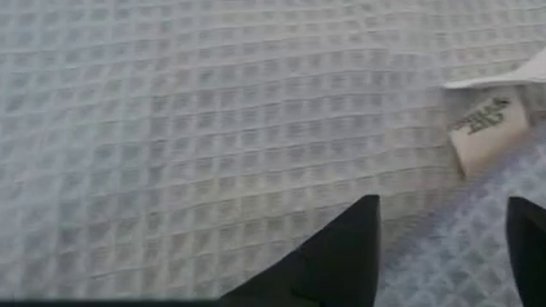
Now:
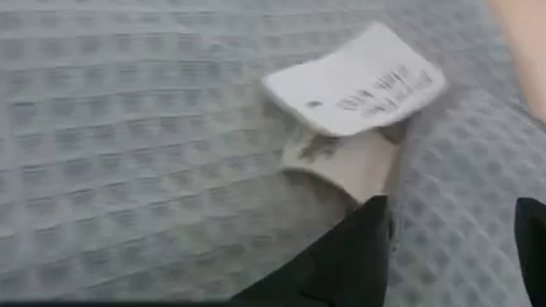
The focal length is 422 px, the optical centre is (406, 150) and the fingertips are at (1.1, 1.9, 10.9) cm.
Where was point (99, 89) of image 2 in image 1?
[317, 93]
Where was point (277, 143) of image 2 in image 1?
[440, 140]
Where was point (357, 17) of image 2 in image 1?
[521, 31]
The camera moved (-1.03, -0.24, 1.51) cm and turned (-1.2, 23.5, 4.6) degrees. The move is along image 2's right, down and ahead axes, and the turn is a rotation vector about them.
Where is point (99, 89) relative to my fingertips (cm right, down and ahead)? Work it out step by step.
In image 1: (317, 93)
Lens distortion: small
Without the rotation = (317, 93) rotated by (1.2, -23.5, -4.6) degrees = (99, 88)
Disparity in y = 88 − 89 = -1 px, too small to triangulate
Depth ≈ 10.3 cm
Right of the camera = (x − centre x) × depth ÷ focal length = (99 − 406) × 10.3 ÷ 422 = -7.5 cm
Down from the camera = (y − centre y) × depth ÷ focal length = (89 − 150) × 10.3 ÷ 422 = -1.5 cm
From the fingertips = (right, down, depth) − fingertips = (-7.5, -1.5, 10.3) − (1.1, 1.9, 10.9) = (-8.6, -3.4, -0.6) cm
If I closed now, would that point be between the fingertips? no
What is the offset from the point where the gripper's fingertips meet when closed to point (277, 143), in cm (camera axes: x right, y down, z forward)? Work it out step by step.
In image 1: (440, 140)
Lens distortion: small
Without the rotation = (440, 140) rotated by (1.2, -23.5, -4.6) degrees = (260, 135)
Disparity in x = 260 − 277 = -17 px
Pixels from centre = 260 − 406 = -146 px
Depth = (focal length × move right − pixels from centre × move ahead) ÷ disparity = (422 × (-1.03) − (-146) × 1.51) ÷ (-17) = (-434.66 − (-220.46)) ÷ (-17) = -214.2 ÷ (-17) = 12.6 cm
Right of the camera = (x − centre x) × depth ÷ focal length = (277 − 406) × 12.6 ÷ 422 = -3.9 cm
Down from the camera = (y − centre y) × depth ÷ focal length = (143 − 150) × 12.6 ÷ 422 = -0.2 cm
From the fingertips = (right, down, depth) − fingertips = (-3.9, -0.2, 12.6) − (1.1, 1.9, 10.9) = (-5.0, -2.1, 1.7) cm
If I closed now, would that point be between the fingertips? no
